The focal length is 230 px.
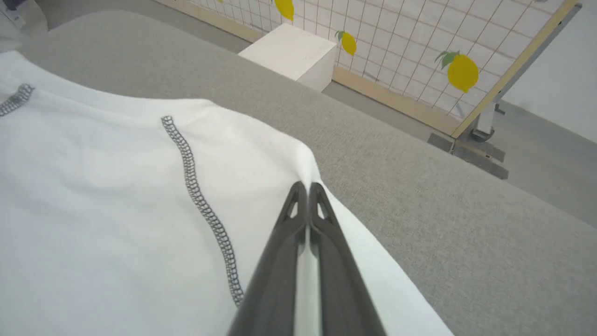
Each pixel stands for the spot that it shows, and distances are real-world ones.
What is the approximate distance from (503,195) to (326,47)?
2.191 ft

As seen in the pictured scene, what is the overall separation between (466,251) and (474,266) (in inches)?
0.53

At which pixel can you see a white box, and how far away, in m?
(289, 49), 0.737 m

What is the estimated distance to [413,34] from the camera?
604 millimetres

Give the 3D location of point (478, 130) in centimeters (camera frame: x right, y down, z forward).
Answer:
(53.5, -10.7, 67.1)

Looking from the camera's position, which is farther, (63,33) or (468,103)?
(468,103)

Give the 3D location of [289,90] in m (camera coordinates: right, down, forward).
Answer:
(-0.012, -0.103, 0.312)

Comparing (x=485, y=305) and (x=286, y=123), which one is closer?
(x=485, y=305)

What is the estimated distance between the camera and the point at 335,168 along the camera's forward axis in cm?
24.1

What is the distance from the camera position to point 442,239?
20.6cm

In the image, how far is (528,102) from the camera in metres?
0.70

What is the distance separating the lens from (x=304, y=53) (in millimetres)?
726

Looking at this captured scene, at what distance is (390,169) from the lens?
24.6 centimetres

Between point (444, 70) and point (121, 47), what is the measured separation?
2.408 ft

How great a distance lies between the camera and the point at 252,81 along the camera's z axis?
0.32 meters

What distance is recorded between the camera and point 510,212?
0.744ft

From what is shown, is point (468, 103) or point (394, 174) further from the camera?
point (468, 103)

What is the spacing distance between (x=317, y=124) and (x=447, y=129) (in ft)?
2.13
